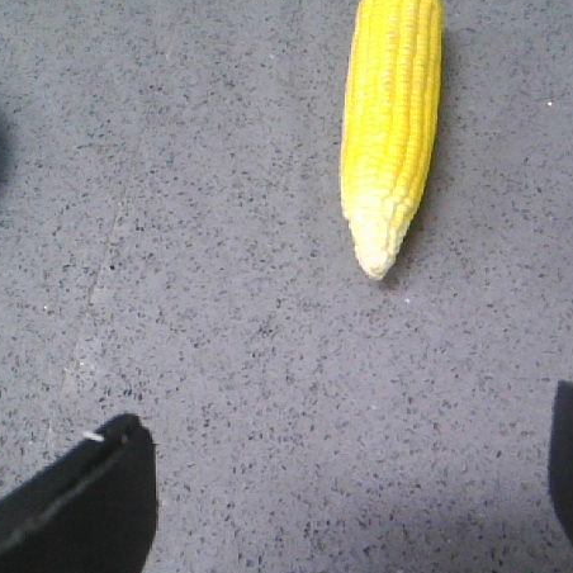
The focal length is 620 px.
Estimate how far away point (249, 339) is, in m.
0.283
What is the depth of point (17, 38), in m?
0.391
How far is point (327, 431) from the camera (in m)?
0.260
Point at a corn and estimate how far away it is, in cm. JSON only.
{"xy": [392, 118], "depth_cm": 29.3}
